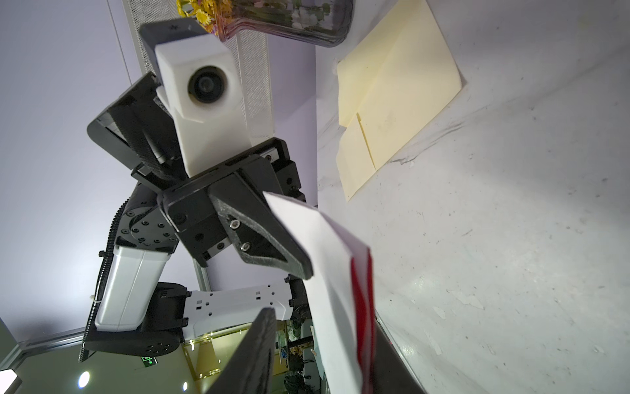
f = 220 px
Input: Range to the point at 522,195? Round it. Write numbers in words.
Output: Sixteen centimetres
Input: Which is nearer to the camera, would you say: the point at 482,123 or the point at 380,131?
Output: The point at 482,123
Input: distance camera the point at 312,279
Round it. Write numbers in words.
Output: Twelve centimetres
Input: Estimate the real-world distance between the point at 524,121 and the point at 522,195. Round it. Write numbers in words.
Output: Five centimetres
